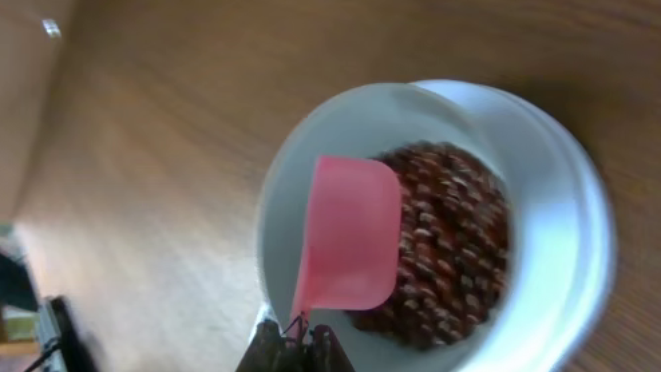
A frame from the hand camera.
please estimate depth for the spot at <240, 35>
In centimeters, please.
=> 39.4 centimeters
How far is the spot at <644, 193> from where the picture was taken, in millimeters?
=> 186 millimeters
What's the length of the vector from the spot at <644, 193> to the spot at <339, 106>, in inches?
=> 5.2 inches
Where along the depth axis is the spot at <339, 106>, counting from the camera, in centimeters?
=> 18.9 centimeters
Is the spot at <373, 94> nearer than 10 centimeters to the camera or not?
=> nope
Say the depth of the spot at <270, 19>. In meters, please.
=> 0.367 meters
